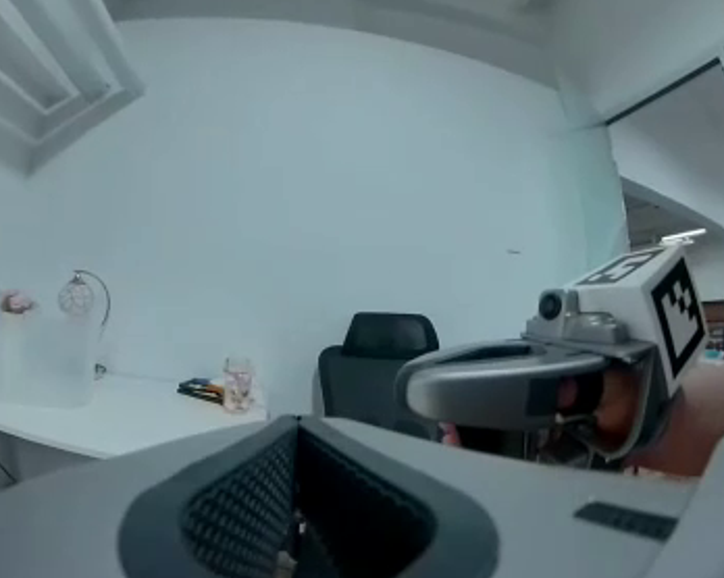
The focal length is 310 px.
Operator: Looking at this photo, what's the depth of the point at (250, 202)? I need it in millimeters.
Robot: 1160 millimeters.
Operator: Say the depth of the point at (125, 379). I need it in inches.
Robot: 37.7 inches.
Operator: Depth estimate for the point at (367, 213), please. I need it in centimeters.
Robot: 129.7 centimeters.
